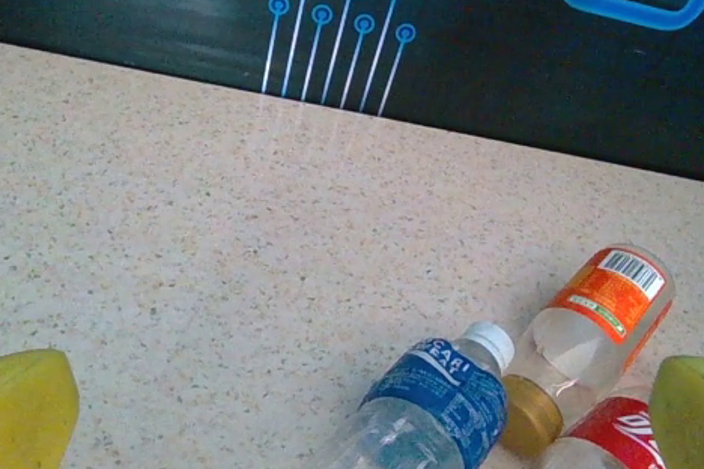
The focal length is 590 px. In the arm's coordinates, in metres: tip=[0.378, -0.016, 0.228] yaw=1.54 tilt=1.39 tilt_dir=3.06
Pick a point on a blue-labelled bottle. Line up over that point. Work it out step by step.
Blue-labelled bottle: pixel (435, 409)
Going straight down, the gripper lands: below the picture
Error right in the picture ≈ 0.073 m
Error up in the picture ≈ 0.090 m
Picture right, in the arm's axes = (cos(yaw), sin(yaw)) = (cos(1.54), sin(1.54)) = (0.031, 1.000)
Picture up, in the arm's axes = (-sin(yaw), cos(yaw)) = (-1.000, 0.031)
Move = error right * picture right + error up * picture up = 0.073 * (0.031, 1.000) + 0.090 * (-1.000, 0.031) = (-0.088, 0.076) m
New position = tip + move = (0.378, -0.016) + (-0.088, 0.076) = (0.290, 0.060) m
Distance to move = sqrt((-0.088)^2 + 0.076^2) = 0.116 m
Lined up to begin with (within 0.02 m)? 0.116 >= 0.02, so no
